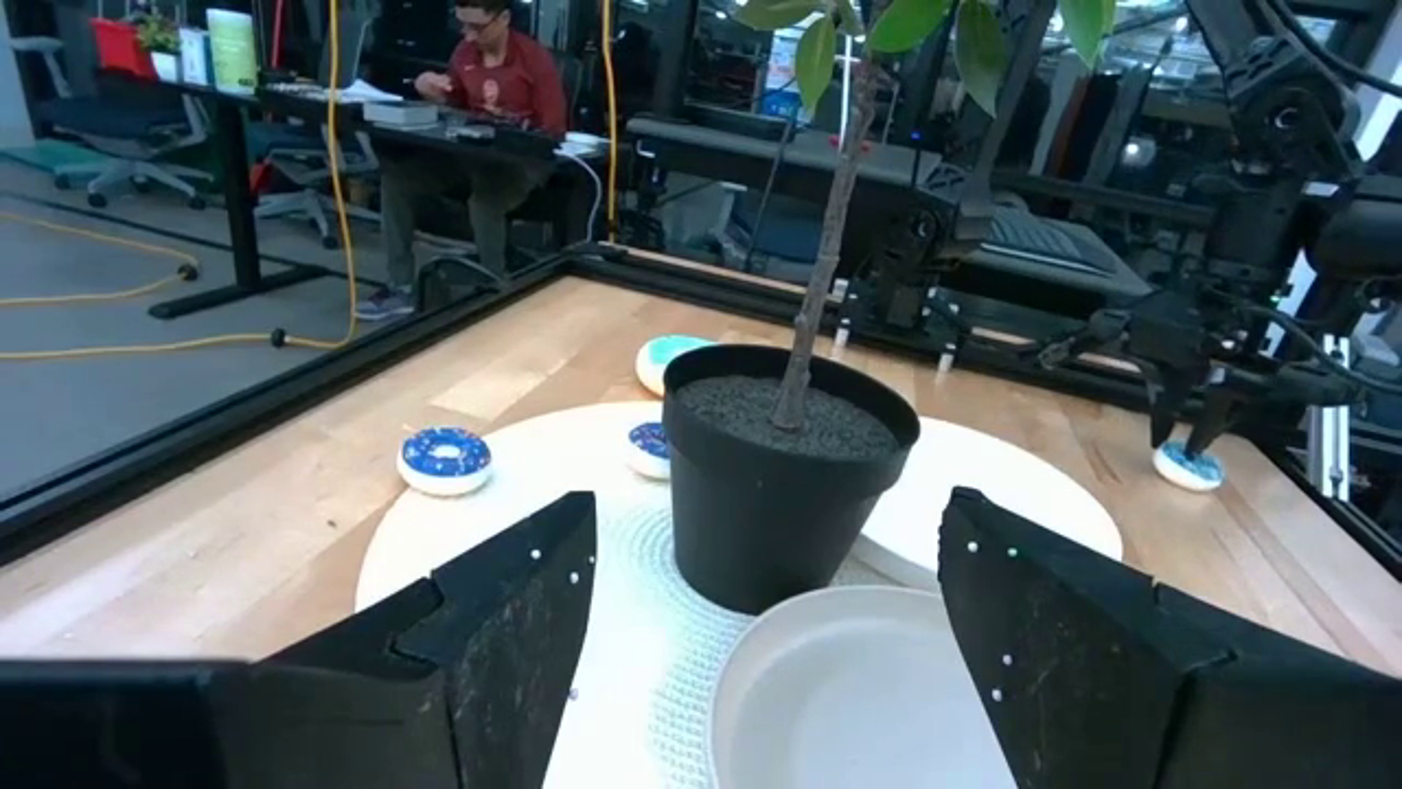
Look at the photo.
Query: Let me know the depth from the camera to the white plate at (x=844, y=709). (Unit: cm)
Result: 29.4 cm
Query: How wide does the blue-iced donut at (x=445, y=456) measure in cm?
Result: 4.7 cm
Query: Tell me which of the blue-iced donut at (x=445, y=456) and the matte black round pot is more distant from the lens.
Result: The blue-iced donut
